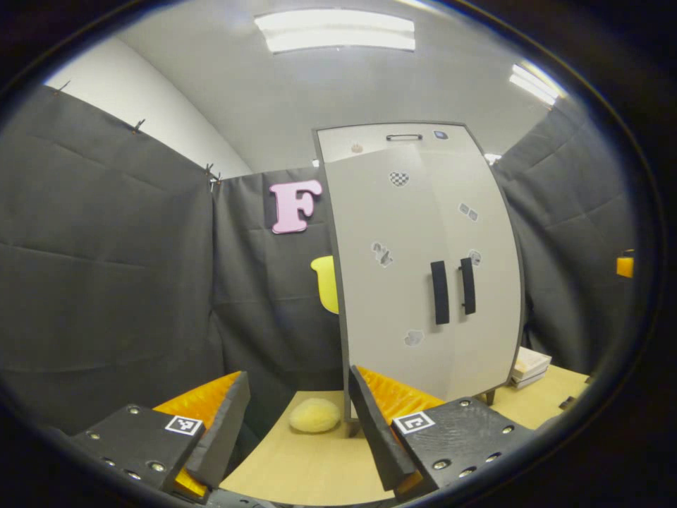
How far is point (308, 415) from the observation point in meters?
0.596

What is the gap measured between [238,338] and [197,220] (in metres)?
0.759

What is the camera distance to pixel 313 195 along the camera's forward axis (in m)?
1.332

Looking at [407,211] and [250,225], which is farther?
[250,225]

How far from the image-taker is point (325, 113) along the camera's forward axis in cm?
259.3

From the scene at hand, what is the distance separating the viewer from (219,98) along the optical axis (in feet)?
6.444

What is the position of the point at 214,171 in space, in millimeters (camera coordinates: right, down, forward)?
(-854, -685, 1324)

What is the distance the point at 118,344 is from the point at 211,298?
0.607m

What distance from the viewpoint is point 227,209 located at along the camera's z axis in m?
1.219

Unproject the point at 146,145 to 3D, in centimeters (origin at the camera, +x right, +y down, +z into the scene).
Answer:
(-88.2, -61.8, 66.3)

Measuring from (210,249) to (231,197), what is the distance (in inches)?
16.19

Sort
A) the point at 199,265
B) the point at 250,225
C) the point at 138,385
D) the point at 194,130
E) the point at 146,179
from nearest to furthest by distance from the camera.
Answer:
the point at 138,385
the point at 146,179
the point at 199,265
the point at 250,225
the point at 194,130

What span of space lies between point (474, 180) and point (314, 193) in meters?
0.963

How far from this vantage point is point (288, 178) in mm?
1377

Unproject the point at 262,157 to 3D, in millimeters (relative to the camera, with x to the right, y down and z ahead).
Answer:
(-1208, -1867, 3336)

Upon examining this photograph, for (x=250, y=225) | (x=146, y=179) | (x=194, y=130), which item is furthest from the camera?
(x=194, y=130)

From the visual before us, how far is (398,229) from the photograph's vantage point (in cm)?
56.6

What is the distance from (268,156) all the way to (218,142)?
1.005 m

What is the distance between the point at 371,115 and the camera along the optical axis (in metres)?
2.653

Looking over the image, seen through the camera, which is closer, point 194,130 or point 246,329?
point 246,329

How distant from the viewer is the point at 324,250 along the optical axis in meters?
1.201

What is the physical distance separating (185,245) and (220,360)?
0.686 meters
